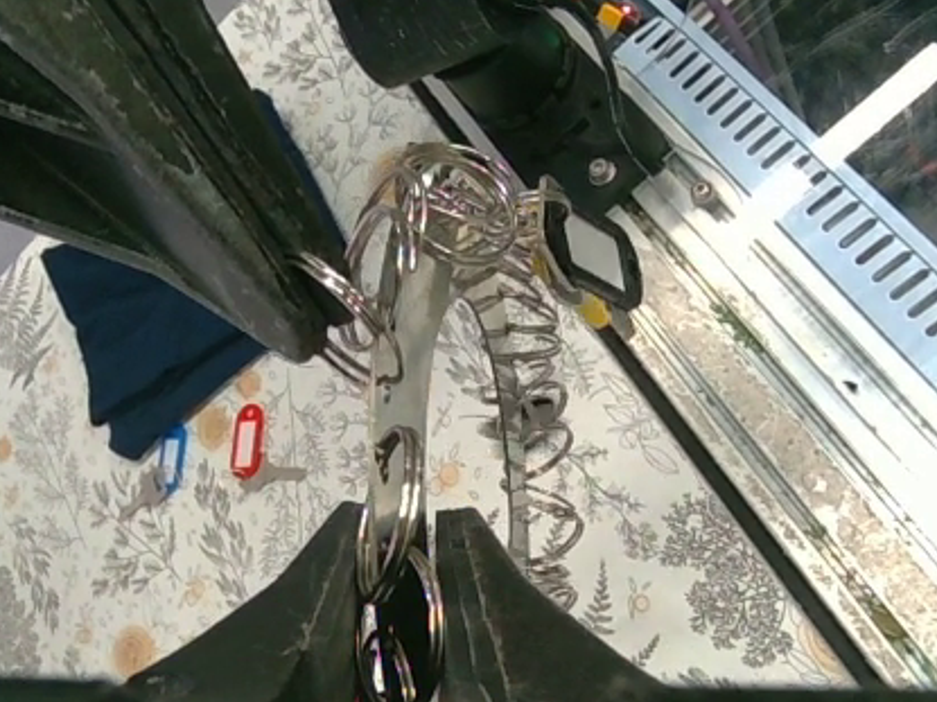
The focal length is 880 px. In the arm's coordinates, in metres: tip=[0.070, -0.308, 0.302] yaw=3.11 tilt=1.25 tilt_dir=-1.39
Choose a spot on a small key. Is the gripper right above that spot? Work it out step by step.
Small key: at (269, 472)
Where the gripper would land: (761, 630)
Error right in the image ≈ -0.280 m
Error up in the image ≈ 0.106 m
Image right, in the arm's axes = (cos(yaw), sin(yaw)) = (cos(3.11), sin(3.11)) = (-1.000, 0.032)
Image up, in the arm's axes = (-sin(yaw), cos(yaw)) = (-0.032, -1.000)
Move = error right × image right + error up × image up = -0.280 × (-1.000, 0.032) + 0.106 × (-0.032, -1.000) = (0.277, -0.115) m
Target = tip + move = (0.070, -0.308) + (0.277, -0.115) = (0.347, -0.423) m
Distance to move = √(0.277² + (-0.115)²) = 0.300 m
Lined up (within 0.02 m)? 0.300 ≥ 0.02, so no
